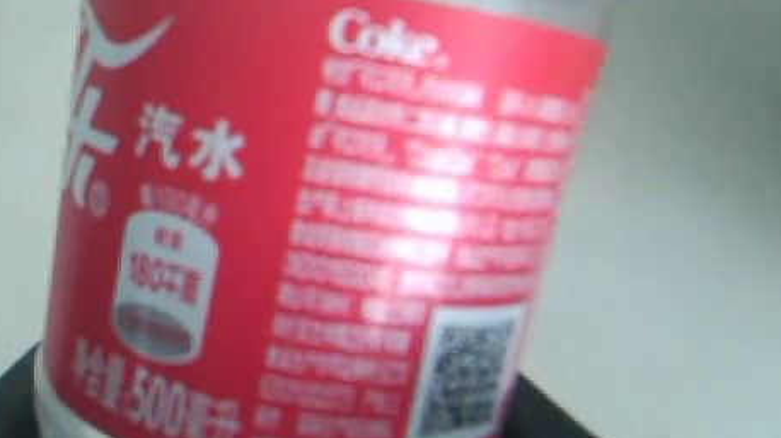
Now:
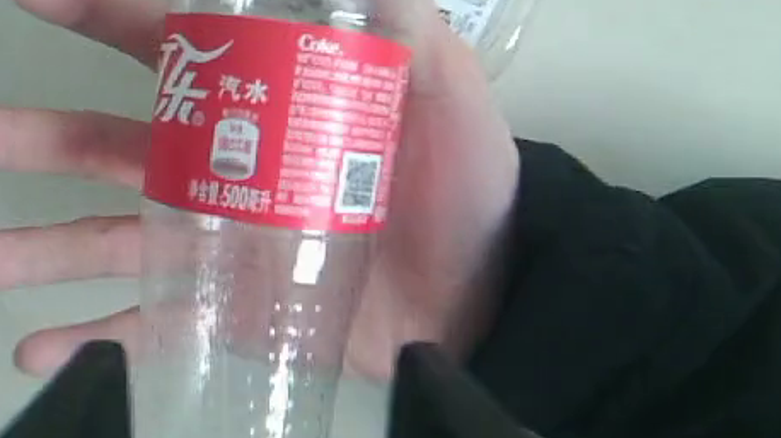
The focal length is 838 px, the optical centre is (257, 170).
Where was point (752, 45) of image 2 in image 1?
out of view
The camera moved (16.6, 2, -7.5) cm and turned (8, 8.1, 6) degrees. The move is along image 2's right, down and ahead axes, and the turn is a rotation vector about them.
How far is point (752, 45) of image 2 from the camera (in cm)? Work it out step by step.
In image 1: out of view, so can't triangulate
Estimated depth ≈ 34.8 cm
